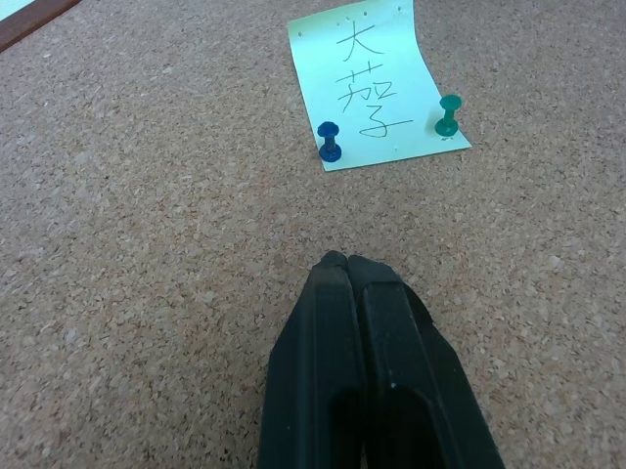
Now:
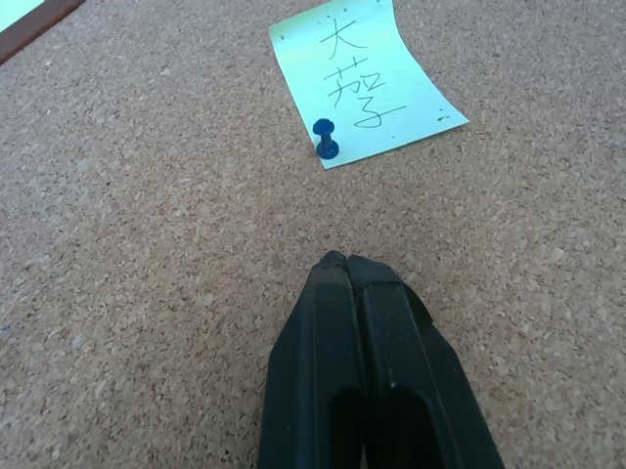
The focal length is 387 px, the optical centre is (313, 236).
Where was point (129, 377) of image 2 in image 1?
[125, 374]
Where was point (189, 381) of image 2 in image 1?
[187, 379]
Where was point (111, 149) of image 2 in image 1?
[110, 143]
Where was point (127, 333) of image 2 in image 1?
[124, 329]
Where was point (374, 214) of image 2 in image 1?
[375, 217]
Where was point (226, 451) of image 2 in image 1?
[225, 451]
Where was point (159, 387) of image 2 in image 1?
[157, 384]
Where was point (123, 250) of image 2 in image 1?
[121, 245]
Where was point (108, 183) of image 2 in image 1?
[106, 177]
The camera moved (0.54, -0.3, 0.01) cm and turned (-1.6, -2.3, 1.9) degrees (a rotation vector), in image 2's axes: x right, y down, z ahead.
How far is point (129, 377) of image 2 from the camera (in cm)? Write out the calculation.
Same point in image 1: (125, 374)
Lens distortion: small
Corrected for the turn = (125, 374) rotated by (1.6, 2.3, -1.9) degrees = (150, 365)
Shift in x = 150 − 129 = 21 px
Pixels from centre = 150 − 313 = -163 px
Depth = (focal length × move right − pixels from centre × move ahead) / shift = (387 × 0.54 − (-163) × 0.01) / 21 = (208.98 − (-1.63)) / 21 = 210.61 / 21 = 10.0 cm
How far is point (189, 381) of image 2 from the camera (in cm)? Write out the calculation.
Same point in image 1: (187, 379)
Lens distortion: small
Corrected for the turn = (187, 379) rotated by (1.6, 2.3, -1.9) degrees = (210, 369)
Shift in x = 210 − 189 = 21 px
Pixels from centre = 210 − 313 = -103 px
Depth = (focal length × move right − pixels from centre × move ahead) / shift = (387 × 0.54 − (-103) × 0.01) / 21 = (208.98 − (-1.03)) / 21 = 210.01 / 21 = 10.0 cm
